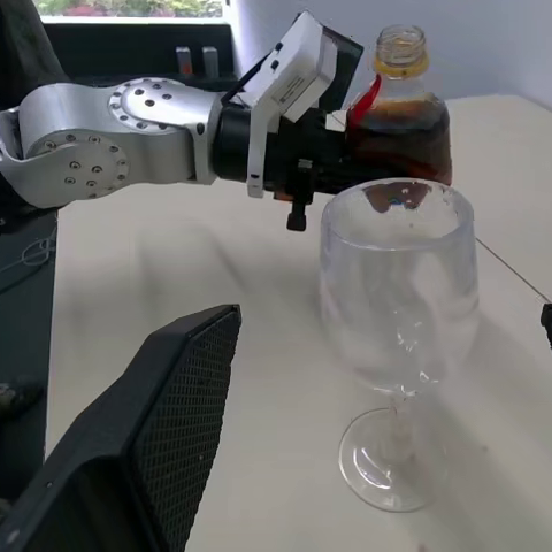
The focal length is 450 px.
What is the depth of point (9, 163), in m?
0.25
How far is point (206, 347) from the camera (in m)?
0.08
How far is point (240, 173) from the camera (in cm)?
29.2
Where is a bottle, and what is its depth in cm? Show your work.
Location: (398, 125)
Edge pixels: (353, 105), (444, 105)
Size in pixels = 444 - 353 = 91 px
Physical size ≈ 5.6 cm
Depth = focal length × physical size / size in pixels = 450 × 5.6 / 91 = 27.7 cm
